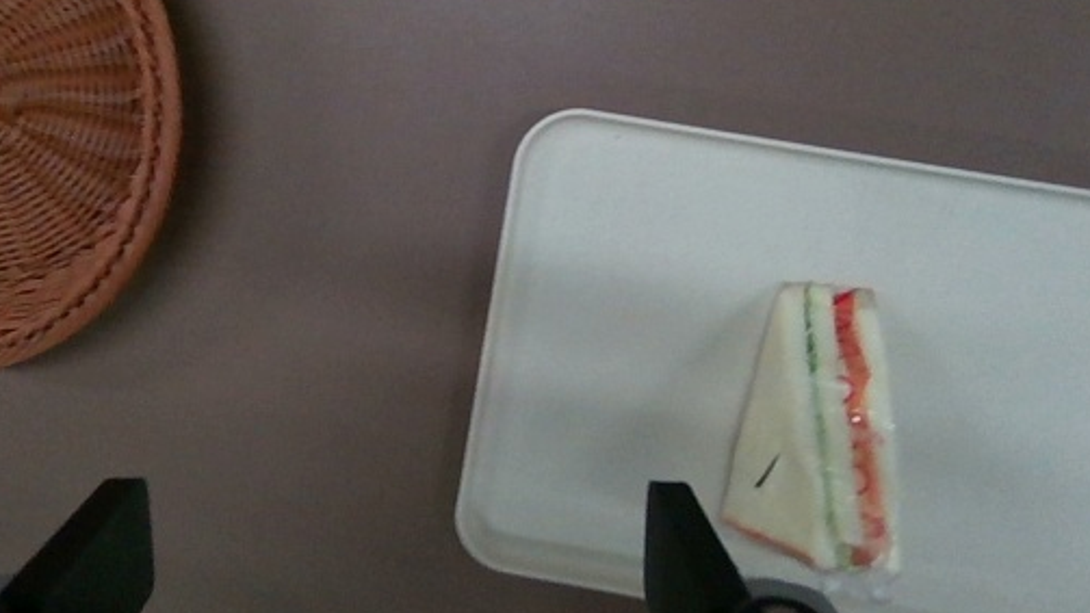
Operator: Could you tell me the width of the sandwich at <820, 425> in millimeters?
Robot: 79
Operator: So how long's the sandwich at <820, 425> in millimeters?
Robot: 140
